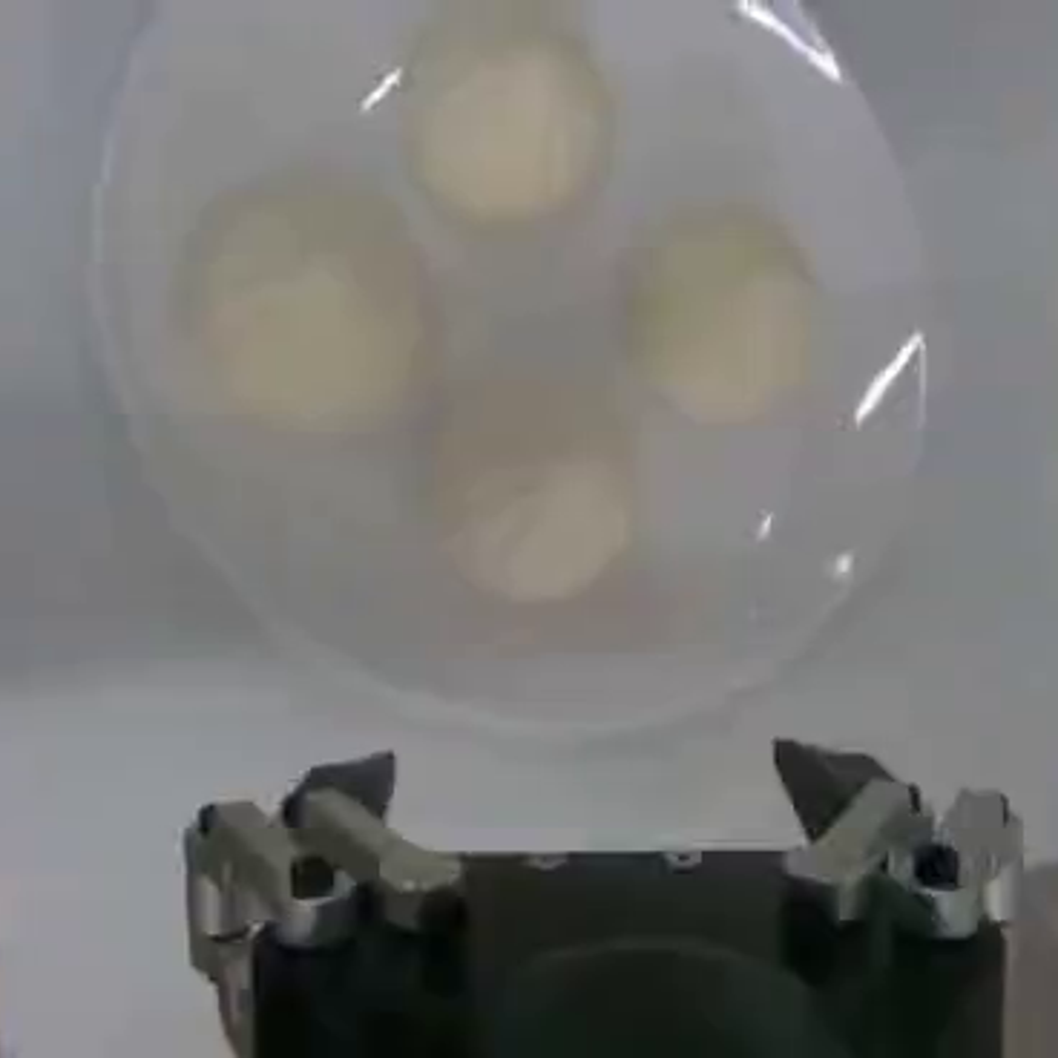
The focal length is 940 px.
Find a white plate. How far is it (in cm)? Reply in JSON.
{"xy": [263, 96], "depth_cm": 31.3}
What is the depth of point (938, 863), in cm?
13.5
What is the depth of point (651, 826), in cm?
35.0
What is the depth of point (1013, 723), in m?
0.40
